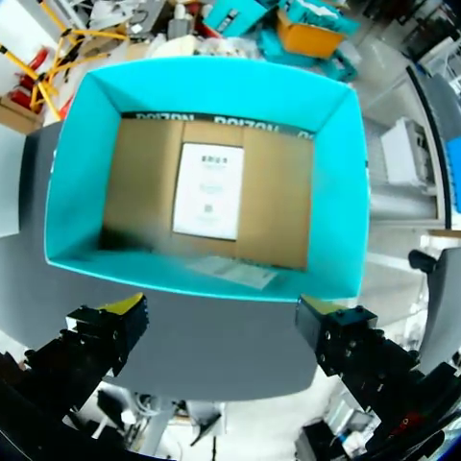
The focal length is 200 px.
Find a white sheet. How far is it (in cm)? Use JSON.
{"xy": [210, 189], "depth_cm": 34.3}
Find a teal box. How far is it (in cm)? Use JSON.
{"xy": [348, 210], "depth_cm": 23.5}
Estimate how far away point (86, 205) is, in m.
0.28
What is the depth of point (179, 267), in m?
0.27
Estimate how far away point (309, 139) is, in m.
0.34
